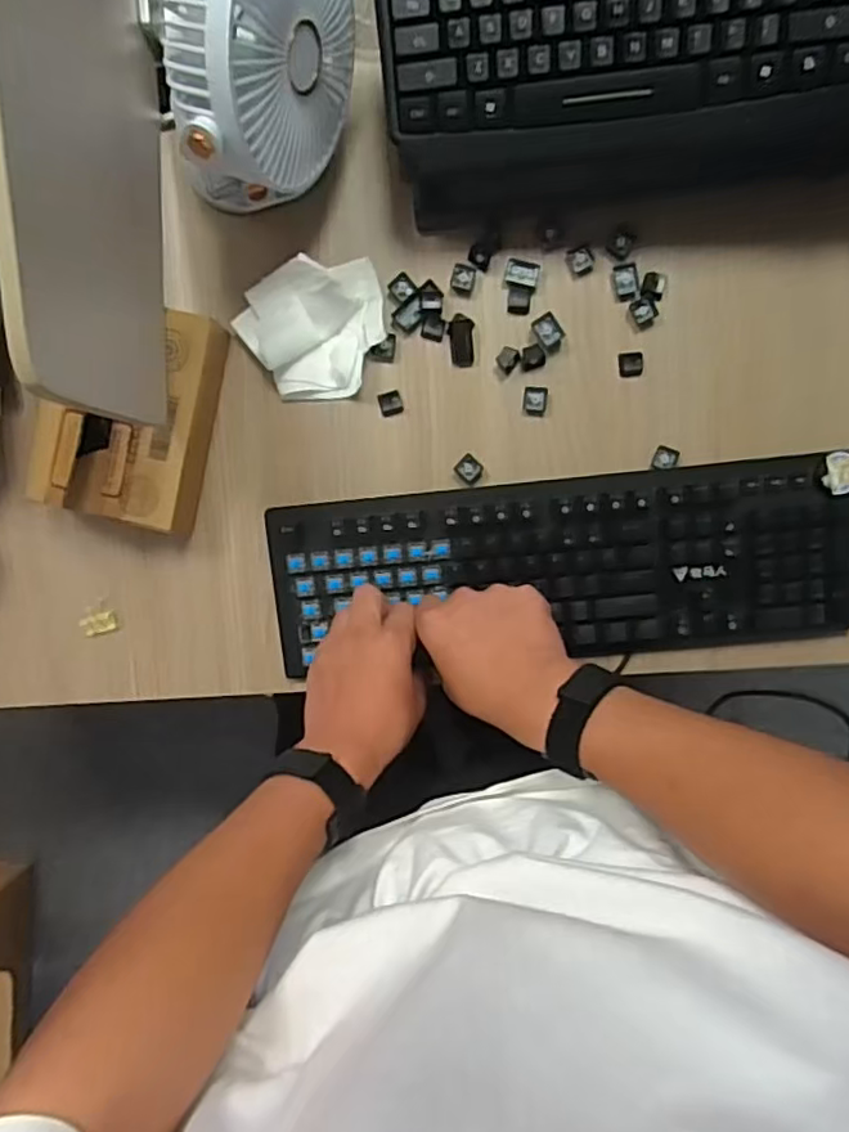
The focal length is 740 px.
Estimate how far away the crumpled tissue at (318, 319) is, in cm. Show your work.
Opposite edges: (230, 324), (385, 324)
Actual size: about 11.9 cm
Apparent size = 385 - 230 = 155 px
Distance = focal length * actual size / apparent size = 740 * 11.9 / 155 = 56.8 cm
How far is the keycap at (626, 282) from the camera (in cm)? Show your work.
Opposite edges: (625, 263), (625, 302)
Actual size: about 3.1 cm
Apparent size = 302 - 263 = 39 px
Distance = focal length * actual size / apparent size = 740 * 3.1 / 39 = 58.8 cm
